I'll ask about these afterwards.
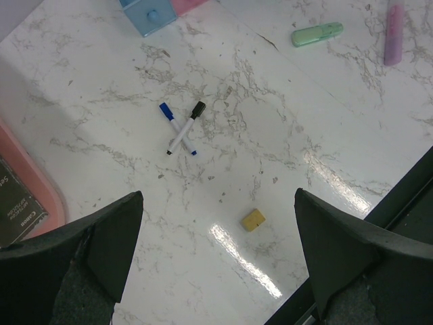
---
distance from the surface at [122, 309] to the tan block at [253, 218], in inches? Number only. 10.2
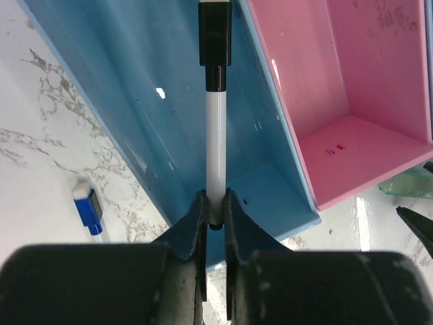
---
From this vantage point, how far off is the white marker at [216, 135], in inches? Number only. 4.7
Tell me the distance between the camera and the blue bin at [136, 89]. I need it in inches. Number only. 6.7
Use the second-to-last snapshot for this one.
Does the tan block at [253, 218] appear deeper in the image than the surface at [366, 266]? Yes
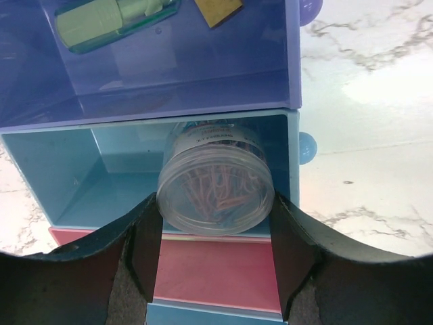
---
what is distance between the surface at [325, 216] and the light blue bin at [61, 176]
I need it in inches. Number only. 8.1
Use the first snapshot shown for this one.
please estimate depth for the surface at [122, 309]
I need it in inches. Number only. 16.7
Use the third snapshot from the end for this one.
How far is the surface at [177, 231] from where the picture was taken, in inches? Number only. 17.0
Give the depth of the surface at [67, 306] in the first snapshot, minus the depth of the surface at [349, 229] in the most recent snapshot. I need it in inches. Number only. -5.8
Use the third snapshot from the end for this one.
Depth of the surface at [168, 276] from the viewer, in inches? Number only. 16.7
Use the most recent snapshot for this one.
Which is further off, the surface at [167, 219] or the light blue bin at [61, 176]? light blue bin at [61, 176]
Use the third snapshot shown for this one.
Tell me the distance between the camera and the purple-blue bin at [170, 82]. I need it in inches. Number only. 7.3
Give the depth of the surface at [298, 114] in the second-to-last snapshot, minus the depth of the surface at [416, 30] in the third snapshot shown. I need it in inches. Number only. 2.1
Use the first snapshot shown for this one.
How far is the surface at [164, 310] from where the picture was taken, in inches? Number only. 16.5
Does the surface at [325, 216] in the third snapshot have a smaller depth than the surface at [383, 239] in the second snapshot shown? Yes
